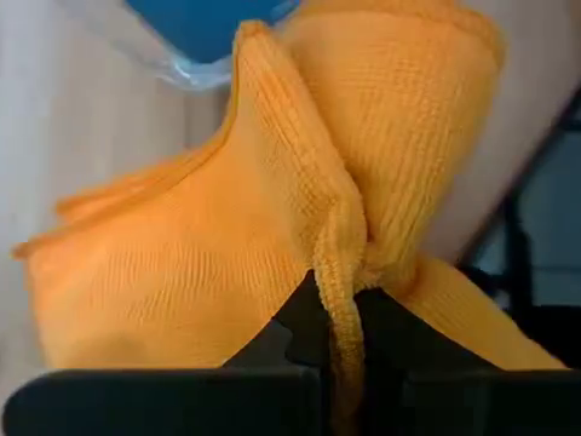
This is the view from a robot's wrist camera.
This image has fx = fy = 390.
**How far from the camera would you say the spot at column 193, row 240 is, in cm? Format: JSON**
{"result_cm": 12.8}

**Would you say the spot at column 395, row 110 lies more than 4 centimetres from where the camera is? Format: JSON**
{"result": true}

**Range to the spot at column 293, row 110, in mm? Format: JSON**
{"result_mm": 96}

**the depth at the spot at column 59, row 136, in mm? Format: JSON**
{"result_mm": 182}

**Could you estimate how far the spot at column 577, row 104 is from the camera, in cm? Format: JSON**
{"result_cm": 12.8}

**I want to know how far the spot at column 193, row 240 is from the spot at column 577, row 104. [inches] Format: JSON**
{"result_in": 5.4}

